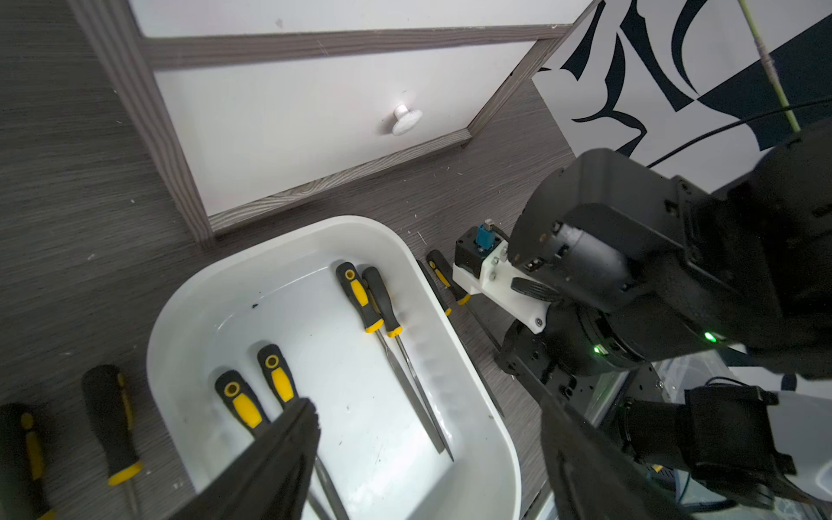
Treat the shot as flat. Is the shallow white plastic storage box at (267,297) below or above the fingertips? above
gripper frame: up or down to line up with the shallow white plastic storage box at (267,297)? down
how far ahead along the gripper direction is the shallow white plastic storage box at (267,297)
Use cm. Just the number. 12.3
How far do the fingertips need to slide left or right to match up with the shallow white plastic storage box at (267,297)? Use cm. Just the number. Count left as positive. 12.1
